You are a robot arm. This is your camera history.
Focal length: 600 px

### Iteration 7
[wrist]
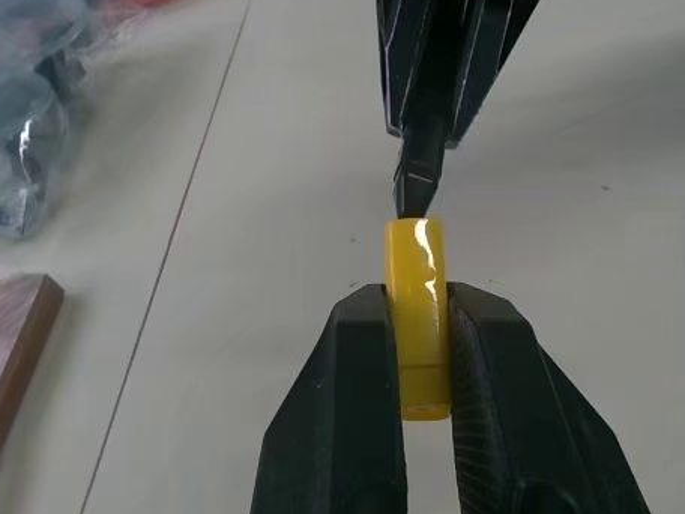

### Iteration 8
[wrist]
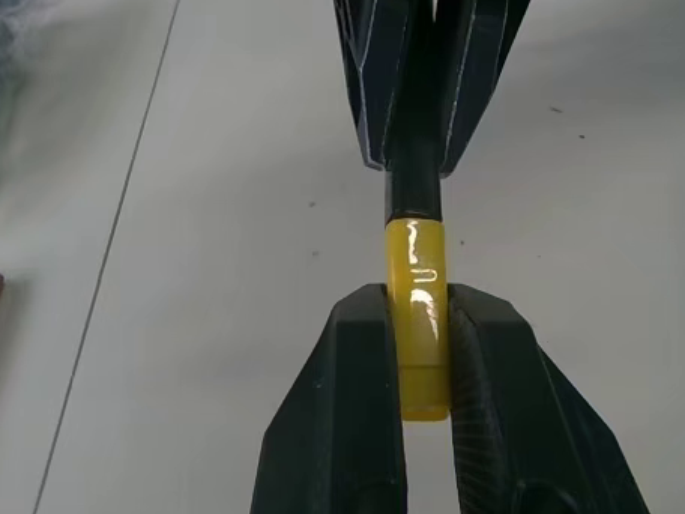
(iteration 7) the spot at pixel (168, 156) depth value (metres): 0.363
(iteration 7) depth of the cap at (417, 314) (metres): 0.094
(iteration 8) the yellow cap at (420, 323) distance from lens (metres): 0.096
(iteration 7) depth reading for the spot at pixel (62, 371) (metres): 0.276
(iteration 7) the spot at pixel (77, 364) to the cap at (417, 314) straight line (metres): 0.230
